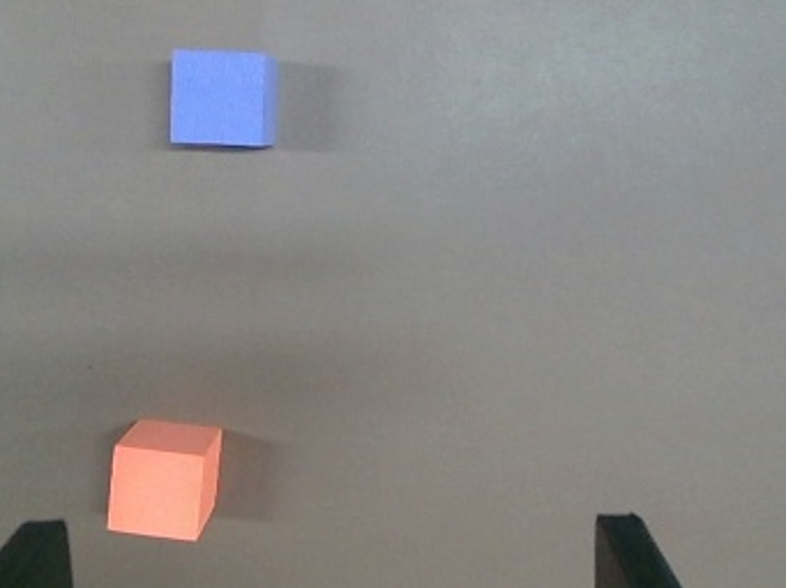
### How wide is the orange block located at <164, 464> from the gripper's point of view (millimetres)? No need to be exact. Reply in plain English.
It measures about 69mm.

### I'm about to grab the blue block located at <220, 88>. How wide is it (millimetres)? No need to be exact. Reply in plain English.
Somewhere near 66mm.

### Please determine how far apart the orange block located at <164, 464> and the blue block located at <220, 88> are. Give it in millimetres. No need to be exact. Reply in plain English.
The distance is about 251mm.

